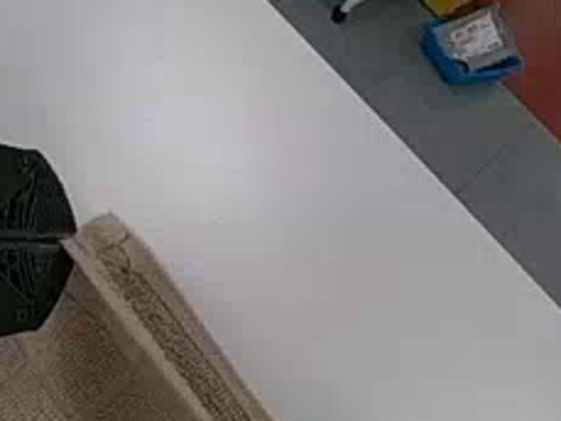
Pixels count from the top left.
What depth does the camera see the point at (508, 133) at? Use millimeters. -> 1784 mm
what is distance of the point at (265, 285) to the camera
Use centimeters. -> 25.8 cm
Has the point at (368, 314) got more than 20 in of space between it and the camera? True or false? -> false
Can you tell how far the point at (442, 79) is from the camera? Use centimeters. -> 178.7 cm
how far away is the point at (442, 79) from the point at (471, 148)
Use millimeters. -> 269 mm
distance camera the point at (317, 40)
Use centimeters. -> 164.8 cm
